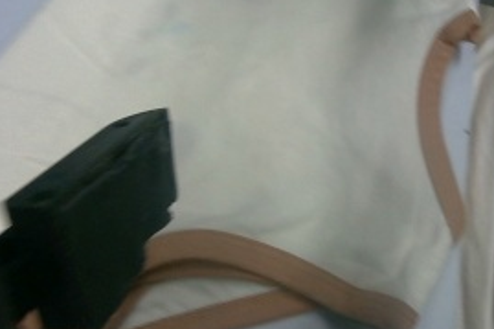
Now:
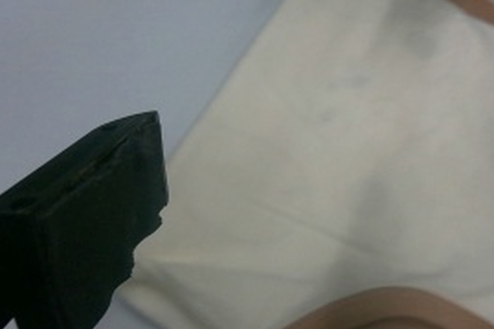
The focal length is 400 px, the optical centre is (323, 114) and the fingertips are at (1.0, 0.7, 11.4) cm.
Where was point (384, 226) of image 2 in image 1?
[187, 172]
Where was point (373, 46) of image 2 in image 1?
out of view
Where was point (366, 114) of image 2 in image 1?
[180, 60]
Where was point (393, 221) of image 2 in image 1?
[198, 165]
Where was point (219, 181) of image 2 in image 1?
out of view
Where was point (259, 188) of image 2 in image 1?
[46, 147]
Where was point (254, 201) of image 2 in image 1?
[38, 161]
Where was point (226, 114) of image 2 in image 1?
[12, 74]
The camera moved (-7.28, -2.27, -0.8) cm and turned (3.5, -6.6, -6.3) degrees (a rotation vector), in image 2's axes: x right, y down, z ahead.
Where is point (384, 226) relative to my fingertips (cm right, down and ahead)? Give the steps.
In image 1: (187, 172)
Lens distortion: small
Without the rotation = (187, 172) rotated by (-3.5, 6.6, 6.3) degrees = (229, 182)
Disparity in x = 229 - 384 = -155 px
Pixels from centre = 229 - 323 = -94 px
Depth = (focal length * move right - pixels from centre * move ahead) / disparity = (400 * (-7.28) - (-94) * (-0.8)) / (-155) = (-2912 - 75.2) / (-155) = -2987.2 / (-155) = 19.3 cm
Right of the camera = (x - centre x) * depth / focal length = (384 - 323) * 19.3 / 400 = 2.9 cm
Down from the camera = (y - centre y) * depth / focal length = (226 - 114) * 19.3 / 400 = 5.4 cm
From the fingertips = (right, down, depth) - fingertips = (2.9, 5.4, 19.3) - (1.0, 0.7, 11.4) = (1.9, 4.7, 7.9) cm
Would the fingertips close on that exact spot? no
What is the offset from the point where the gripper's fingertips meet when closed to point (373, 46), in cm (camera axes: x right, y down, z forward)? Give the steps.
In image 1: out of view, so can't triangulate
Depth by eye ≈ 25.5 cm
Right of the camera = (x - centre x) * depth / focal length = (373 - 323) * 25.5 / 400 = 3.2 cm
Down from the camera = (y - centre y) * depth / focal length = (46 - 114) * 25.5 / 400 = -4.3 cm
From the fingertips = (right, down, depth) - fingertips = (3.2, -4.3, 25.5) - (1.0, 0.7, 11.4) = (2.2, -5.0, 14.1) cm
Would the fingertips close on that exact spot? no
